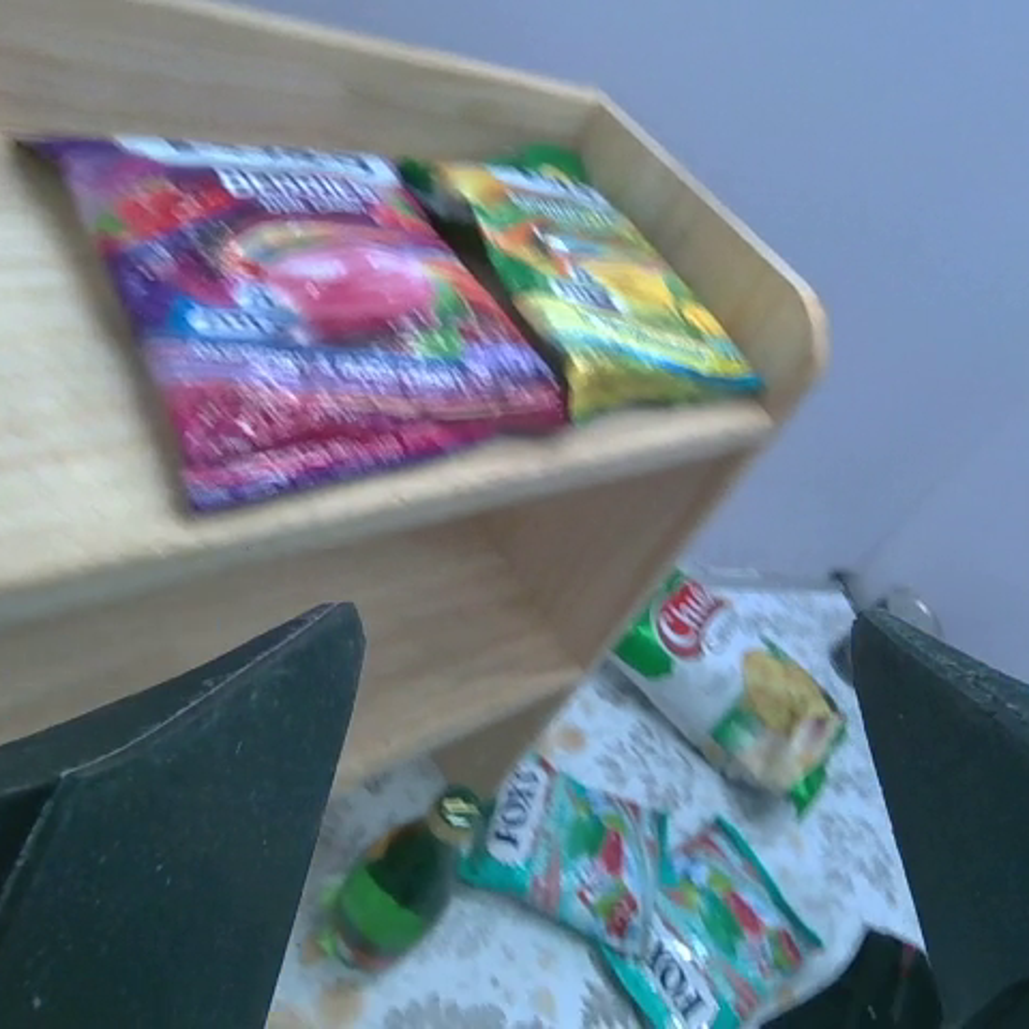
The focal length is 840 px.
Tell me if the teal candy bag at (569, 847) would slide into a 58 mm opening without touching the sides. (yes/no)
No
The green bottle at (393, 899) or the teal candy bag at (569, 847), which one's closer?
The green bottle
